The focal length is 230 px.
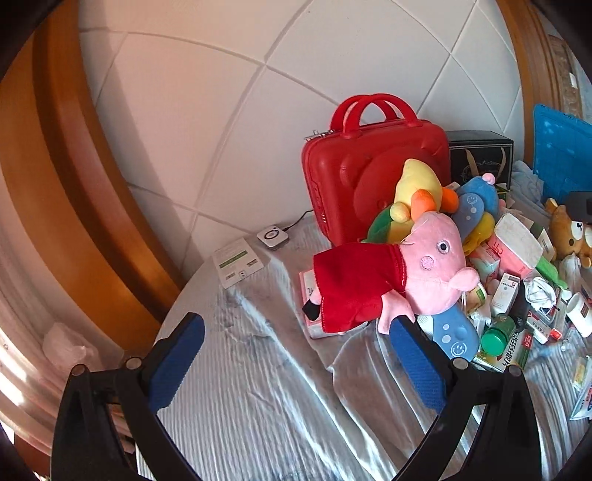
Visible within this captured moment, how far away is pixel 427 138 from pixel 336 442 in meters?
0.48

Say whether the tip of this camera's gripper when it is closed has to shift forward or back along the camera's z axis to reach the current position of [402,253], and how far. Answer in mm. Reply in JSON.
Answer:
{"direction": "forward", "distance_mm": 97}

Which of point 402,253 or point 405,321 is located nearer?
point 405,321

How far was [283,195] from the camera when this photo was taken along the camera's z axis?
1.933ft

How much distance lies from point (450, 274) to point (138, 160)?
0.67 meters

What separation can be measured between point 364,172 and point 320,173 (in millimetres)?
70

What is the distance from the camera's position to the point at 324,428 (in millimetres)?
216

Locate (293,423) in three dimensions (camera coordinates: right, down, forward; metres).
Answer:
(-0.001, 0.225, 0.234)

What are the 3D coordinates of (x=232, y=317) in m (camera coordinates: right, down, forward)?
(-0.121, 0.130, 0.416)

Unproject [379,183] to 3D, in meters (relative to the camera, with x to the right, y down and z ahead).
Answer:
(0.137, -0.109, 0.341)

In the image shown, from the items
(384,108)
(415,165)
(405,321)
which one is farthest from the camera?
(384,108)

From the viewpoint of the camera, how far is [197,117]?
1.434 feet

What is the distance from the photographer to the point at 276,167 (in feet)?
1.78

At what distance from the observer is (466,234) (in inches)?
10.31

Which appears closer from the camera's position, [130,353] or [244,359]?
[244,359]

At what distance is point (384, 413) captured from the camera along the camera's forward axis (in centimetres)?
20.5

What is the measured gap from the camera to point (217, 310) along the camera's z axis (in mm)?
441

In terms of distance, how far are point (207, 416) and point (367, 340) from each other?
27.3cm

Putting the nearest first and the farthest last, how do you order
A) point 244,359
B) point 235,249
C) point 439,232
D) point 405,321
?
point 405,321
point 439,232
point 244,359
point 235,249

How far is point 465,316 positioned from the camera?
0.20 m

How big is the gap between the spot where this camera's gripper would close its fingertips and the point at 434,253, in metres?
0.17

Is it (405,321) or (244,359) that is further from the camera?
(244,359)

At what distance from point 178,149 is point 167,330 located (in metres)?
0.43

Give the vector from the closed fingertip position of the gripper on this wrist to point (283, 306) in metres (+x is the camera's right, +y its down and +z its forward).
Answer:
(-0.019, 0.065, 0.265)

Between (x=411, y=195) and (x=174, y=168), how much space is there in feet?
1.73

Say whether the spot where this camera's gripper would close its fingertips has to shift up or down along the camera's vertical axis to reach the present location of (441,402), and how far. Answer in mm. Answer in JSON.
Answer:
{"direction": "down", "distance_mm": 18}

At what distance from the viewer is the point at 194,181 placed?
0.52m
